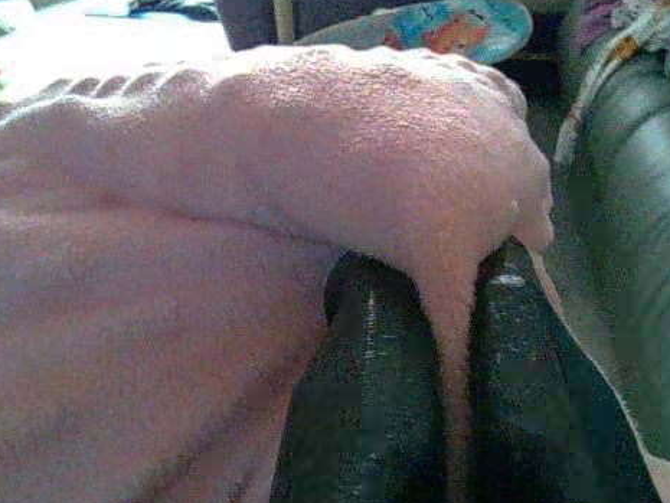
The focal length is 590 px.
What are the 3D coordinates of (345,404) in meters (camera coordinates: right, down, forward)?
(0.001, 0.015, 0.059)

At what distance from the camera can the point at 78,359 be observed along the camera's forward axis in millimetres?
96

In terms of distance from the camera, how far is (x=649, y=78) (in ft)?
2.790

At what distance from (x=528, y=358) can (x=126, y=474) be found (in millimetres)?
58

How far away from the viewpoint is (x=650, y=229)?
70.6 cm

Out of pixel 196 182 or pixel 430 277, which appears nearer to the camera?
pixel 430 277

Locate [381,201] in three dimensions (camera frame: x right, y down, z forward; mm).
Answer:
(6, -6, 72)

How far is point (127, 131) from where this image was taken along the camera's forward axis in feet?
0.368

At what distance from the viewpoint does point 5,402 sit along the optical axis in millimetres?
92

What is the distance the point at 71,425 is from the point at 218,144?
0.047m

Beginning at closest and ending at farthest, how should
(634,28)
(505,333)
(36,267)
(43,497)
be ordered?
(505,333) → (43,497) → (36,267) → (634,28)

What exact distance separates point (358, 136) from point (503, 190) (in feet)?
0.068

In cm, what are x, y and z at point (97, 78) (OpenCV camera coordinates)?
(-5.4, -3.9, 13.6)

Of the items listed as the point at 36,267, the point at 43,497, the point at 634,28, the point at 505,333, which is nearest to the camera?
the point at 505,333

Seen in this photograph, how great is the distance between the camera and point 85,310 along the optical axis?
0.332 feet

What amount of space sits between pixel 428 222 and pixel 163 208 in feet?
0.193

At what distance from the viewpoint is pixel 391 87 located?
8.6 cm

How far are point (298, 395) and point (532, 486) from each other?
25 millimetres

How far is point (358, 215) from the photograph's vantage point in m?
0.075

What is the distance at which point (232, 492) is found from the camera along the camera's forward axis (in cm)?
8.4

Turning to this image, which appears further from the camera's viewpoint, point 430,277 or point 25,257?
point 25,257

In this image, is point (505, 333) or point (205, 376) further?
point (205, 376)
